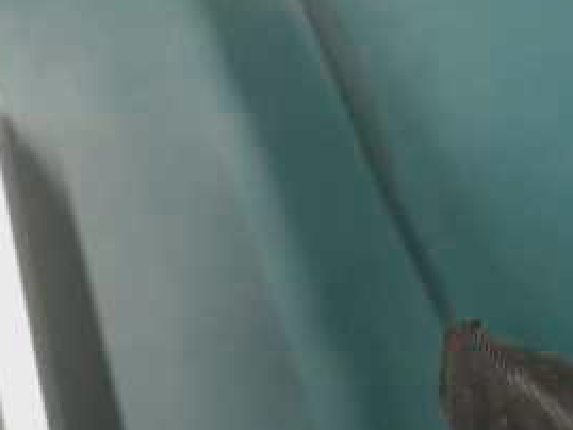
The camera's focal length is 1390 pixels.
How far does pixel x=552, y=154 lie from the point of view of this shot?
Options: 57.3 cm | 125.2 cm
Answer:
57.3 cm
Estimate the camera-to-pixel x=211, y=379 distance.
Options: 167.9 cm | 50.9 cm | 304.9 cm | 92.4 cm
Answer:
50.9 cm
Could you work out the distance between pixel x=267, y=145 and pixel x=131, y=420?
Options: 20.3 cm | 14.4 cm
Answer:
14.4 cm
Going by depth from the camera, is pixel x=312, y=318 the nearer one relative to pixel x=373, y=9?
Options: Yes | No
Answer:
Yes
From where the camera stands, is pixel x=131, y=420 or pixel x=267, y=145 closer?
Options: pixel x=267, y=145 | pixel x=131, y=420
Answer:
pixel x=131, y=420
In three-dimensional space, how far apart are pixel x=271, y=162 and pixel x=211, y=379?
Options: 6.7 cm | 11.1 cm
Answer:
11.1 cm
